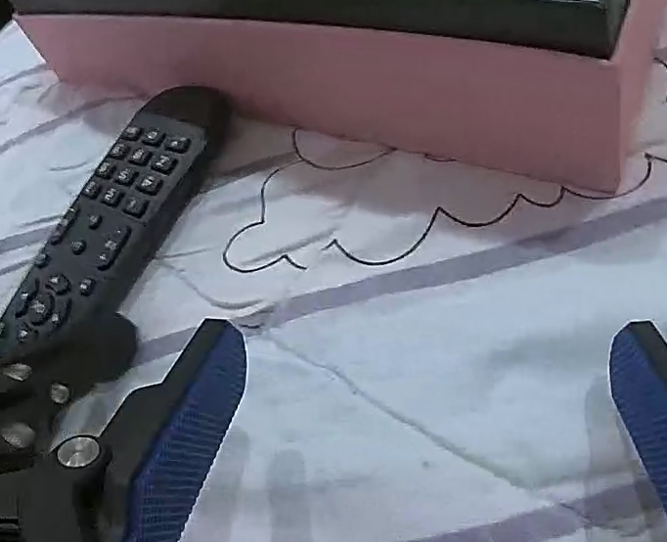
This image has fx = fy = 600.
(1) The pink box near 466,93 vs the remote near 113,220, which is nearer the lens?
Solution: pink box
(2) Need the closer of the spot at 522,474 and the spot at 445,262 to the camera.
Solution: spot at 522,474
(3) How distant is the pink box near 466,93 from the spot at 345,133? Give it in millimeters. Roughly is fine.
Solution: 53
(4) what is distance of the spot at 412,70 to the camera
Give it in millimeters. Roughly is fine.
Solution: 147
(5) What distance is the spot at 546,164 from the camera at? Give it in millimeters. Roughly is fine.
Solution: 149
